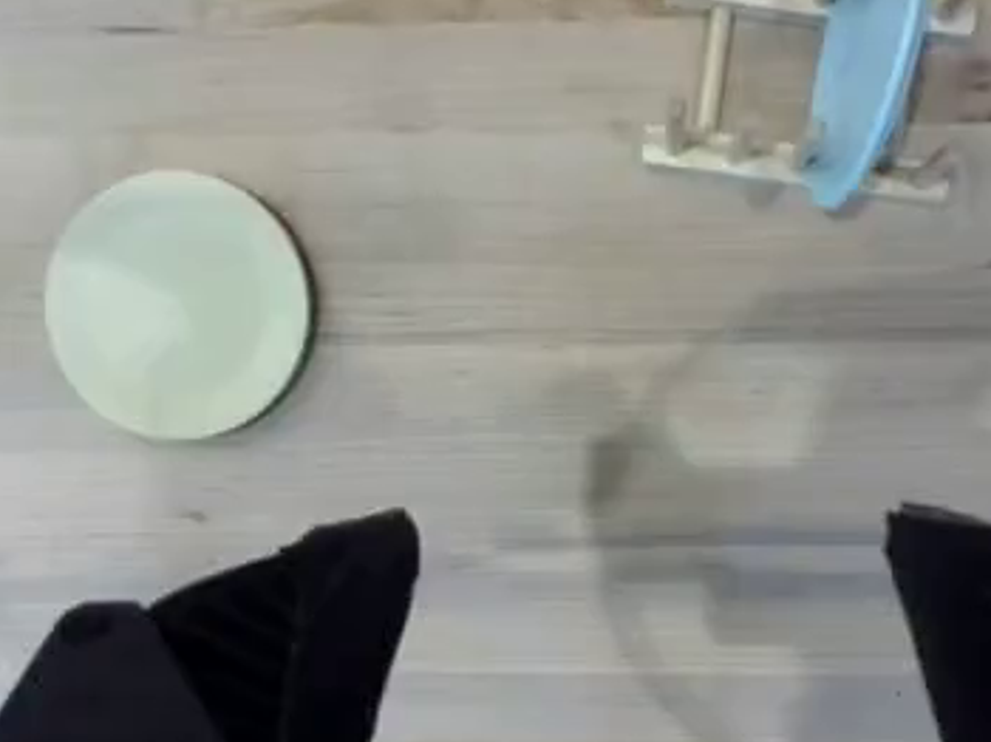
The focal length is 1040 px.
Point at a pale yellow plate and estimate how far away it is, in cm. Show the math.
Location: (179, 301)
Endpoints: (43, 305), (315, 305)
Apparent size = 315 - 43 = 272 px
Physical size ~ 12.1 cm
Distance = focal length * physical size / apparent size = 1040 * 12.1 / 272 = 46.3 cm
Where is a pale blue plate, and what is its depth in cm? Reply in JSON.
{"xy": [876, 77], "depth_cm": 34.1}
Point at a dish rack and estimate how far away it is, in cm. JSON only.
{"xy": [751, 77], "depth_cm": 43.6}
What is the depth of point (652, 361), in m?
0.449
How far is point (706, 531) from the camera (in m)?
0.453
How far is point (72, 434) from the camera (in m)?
0.460
